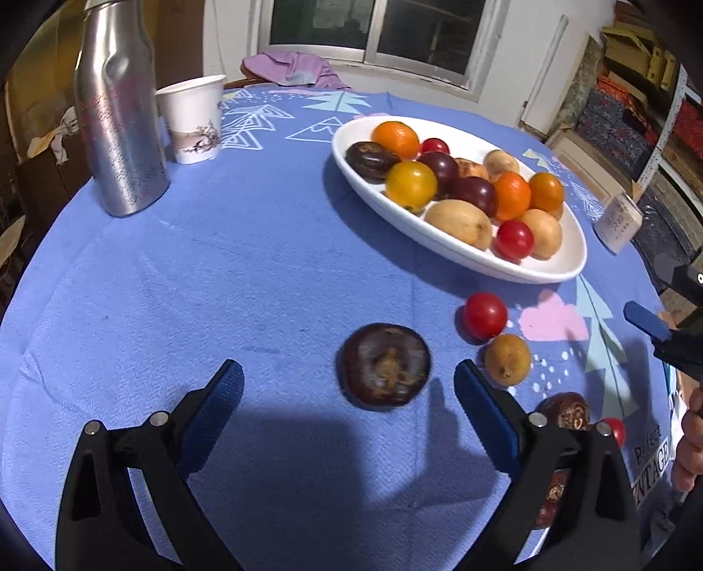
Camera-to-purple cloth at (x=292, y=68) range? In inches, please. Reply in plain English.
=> It's about 28.8 inches away.
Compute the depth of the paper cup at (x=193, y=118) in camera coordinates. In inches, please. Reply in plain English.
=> The depth is 7.1 inches.
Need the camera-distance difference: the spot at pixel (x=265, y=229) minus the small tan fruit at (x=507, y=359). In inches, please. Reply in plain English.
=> Estimated 2.2 inches.
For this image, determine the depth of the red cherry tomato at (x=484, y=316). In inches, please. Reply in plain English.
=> Looks like 5.2 inches.
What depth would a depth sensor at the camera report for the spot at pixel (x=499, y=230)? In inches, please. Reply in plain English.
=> The depth is 6.6 inches.
